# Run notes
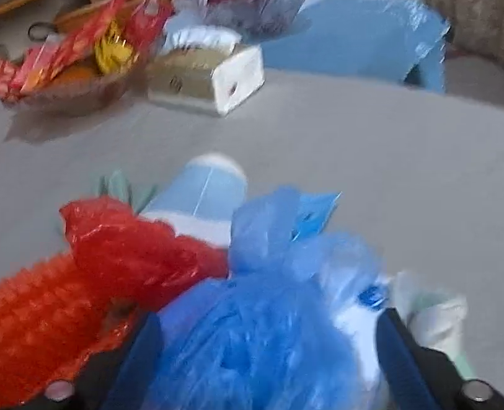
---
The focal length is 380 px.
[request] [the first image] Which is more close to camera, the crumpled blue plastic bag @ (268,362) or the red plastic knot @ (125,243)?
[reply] crumpled blue plastic bag
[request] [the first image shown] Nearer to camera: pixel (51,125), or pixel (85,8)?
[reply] pixel (51,125)
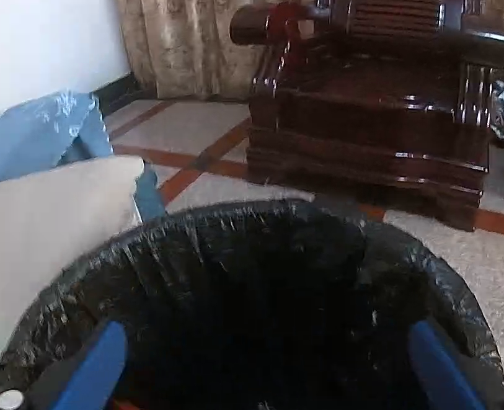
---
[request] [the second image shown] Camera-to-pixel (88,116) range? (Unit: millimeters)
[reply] 1032
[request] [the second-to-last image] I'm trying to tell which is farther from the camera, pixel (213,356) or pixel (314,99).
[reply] pixel (314,99)
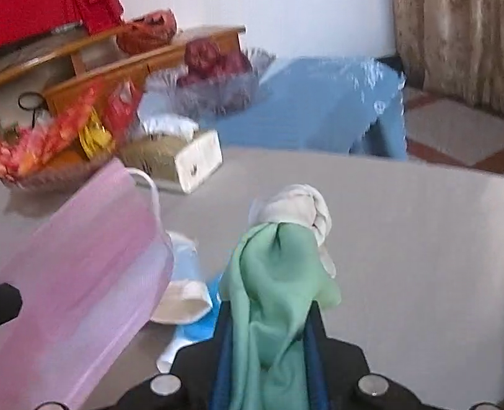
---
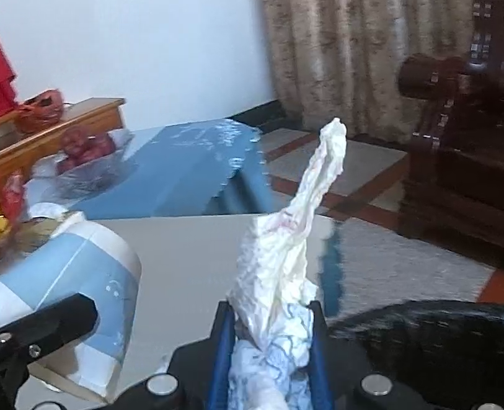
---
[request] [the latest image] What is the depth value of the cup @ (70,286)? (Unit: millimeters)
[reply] 154
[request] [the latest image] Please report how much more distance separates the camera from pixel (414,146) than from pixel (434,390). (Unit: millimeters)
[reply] 825
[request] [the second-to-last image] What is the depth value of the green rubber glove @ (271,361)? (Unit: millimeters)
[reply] 98
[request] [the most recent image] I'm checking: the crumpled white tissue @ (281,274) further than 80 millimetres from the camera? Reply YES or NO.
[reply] YES
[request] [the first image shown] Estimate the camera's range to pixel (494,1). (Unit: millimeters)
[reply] 1510
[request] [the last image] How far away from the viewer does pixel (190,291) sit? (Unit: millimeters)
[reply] 457
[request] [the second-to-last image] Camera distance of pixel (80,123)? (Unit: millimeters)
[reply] 498
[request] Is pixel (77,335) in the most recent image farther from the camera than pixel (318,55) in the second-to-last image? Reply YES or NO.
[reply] NO
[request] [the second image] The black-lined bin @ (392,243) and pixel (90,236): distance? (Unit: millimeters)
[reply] 316
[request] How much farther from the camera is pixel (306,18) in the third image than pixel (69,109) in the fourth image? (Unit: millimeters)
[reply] 274
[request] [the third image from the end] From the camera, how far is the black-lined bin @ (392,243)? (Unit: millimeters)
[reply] 272
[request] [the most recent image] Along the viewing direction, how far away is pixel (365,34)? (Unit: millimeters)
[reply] 1885
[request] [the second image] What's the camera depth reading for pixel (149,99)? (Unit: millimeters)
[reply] 2429
